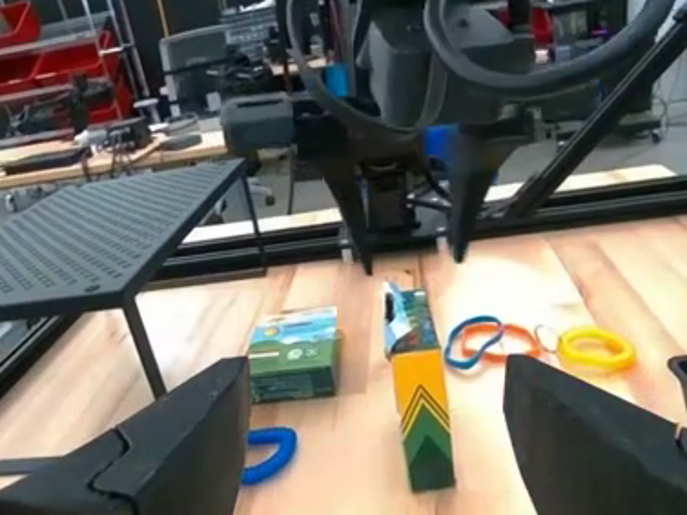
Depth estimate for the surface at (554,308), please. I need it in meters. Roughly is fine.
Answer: 0.51
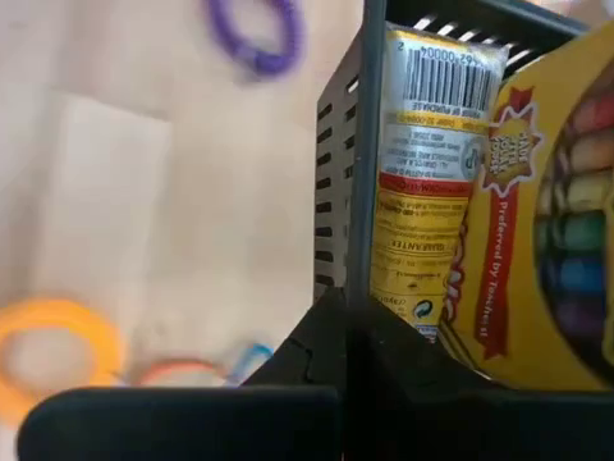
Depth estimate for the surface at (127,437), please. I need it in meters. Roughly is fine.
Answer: 0.04
